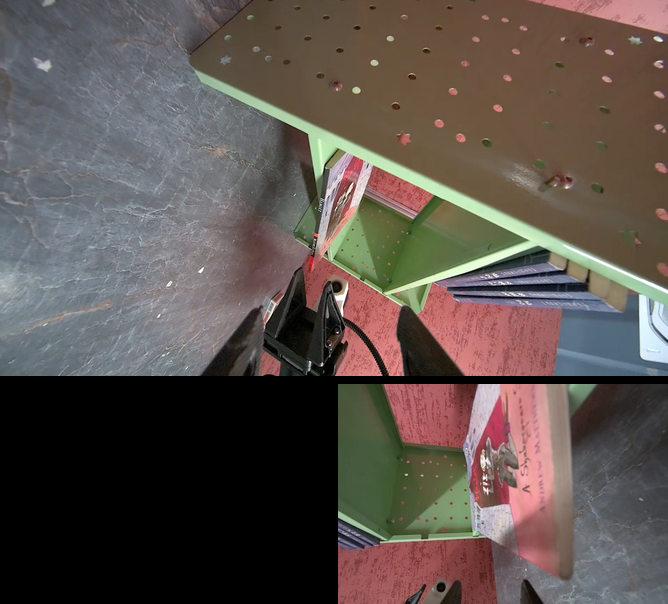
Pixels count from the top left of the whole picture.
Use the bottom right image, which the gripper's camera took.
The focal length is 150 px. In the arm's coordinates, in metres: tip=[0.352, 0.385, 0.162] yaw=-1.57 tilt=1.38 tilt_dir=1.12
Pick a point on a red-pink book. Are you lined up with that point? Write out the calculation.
Red-pink book: pixel (531, 480)
Where the gripper would land if lowered straight down: (652, 566)
Error right in the picture ~ 0.028 m (measured in the arm's xy plane; from this camera angle, the point appears left of the landing spot)
Error up in the picture ~ 0.062 m
Picture right, in the arm's axes = (cos(yaw), sin(yaw)) = (cos(-1.57), sin(-1.57)) = (0.001, -1.000)
Picture up, in the arm's axes = (-sin(yaw), cos(yaw)) = (1.000, 0.001)
Move = error right * picture right + error up * picture up = 0.028 * (0.001, -1.000) + 0.062 * (1.000, 0.001) = (0.062, -0.028) m
Goal = tip + move = (0.352, 0.385) + (0.062, -0.028) = (0.414, 0.357) m
Distance to move = sqrt(0.062**2 + (-0.028)**2) = 0.068 m
Lined up (within 0.02 m)? 0.068 >= 0.02, so no
